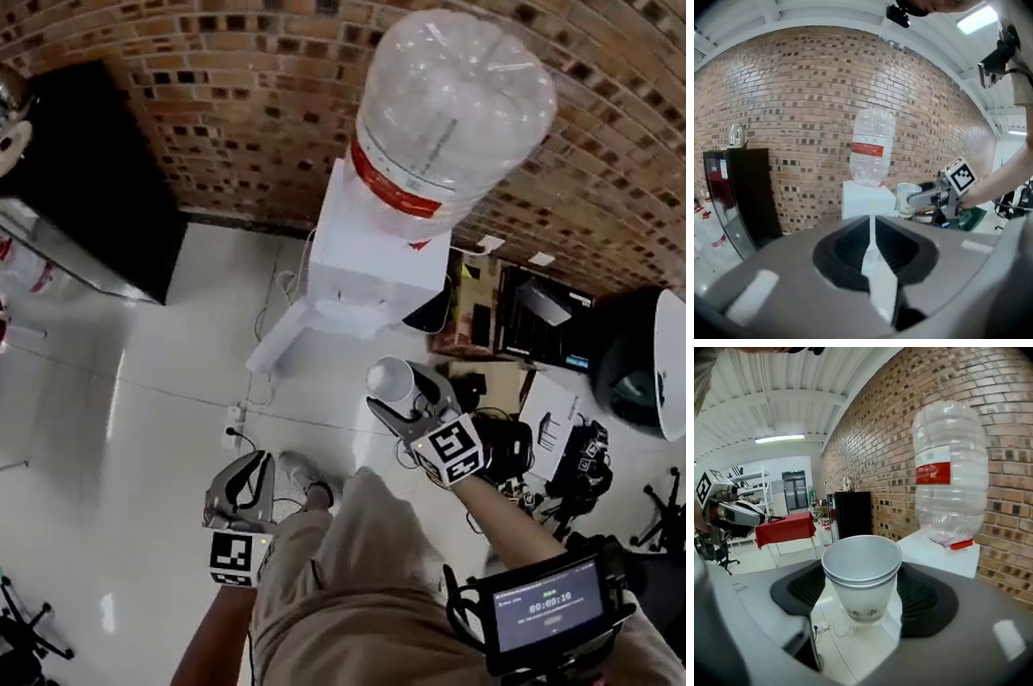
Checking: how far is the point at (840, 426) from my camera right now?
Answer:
55.5 inches.
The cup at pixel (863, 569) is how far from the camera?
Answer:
4.2 inches.
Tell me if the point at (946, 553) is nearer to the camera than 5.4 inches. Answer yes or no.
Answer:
No.
